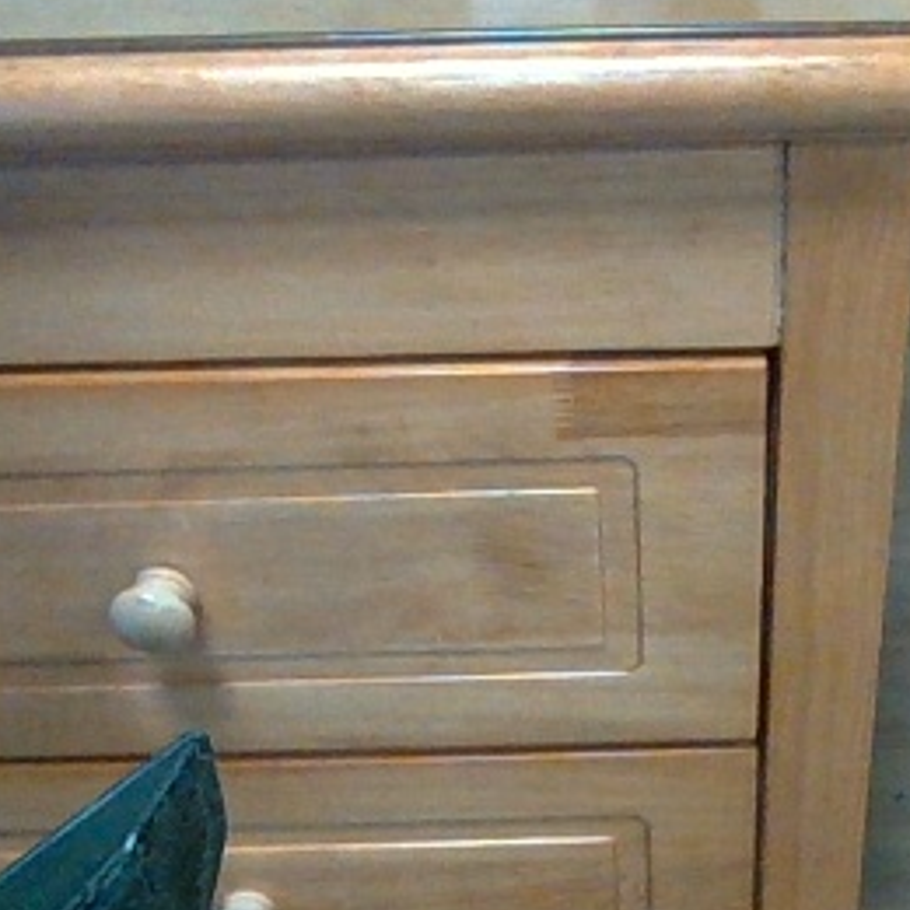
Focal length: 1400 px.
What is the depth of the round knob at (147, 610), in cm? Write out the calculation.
Real size ≈ 2.6 cm
Endpoints: (110, 610), (197, 610)
Apparent size = 197 - 110 = 87 px
Distance from the camera = focal length × real size / apparent size = 1400 × 2.6 / 87 = 41.8 cm
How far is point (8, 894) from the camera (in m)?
0.08
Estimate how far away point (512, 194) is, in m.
0.37
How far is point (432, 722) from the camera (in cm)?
46.6
